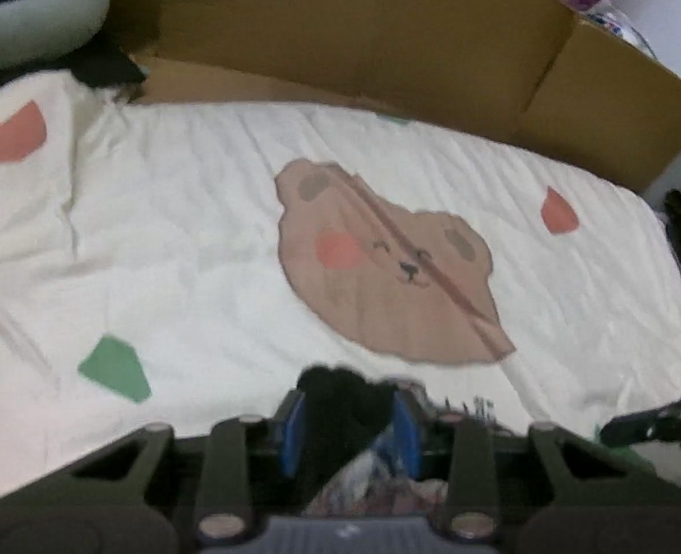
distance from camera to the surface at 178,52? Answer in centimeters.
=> Maybe 53 cm.
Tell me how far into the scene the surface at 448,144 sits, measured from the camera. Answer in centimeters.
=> The surface at 448,144 sits about 47 cm away.
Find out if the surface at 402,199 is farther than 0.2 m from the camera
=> Yep
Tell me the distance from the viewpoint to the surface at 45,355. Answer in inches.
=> I'd estimate 9 in.
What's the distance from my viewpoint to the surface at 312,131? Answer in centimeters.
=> About 42 cm.
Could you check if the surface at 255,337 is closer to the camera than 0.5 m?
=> Yep
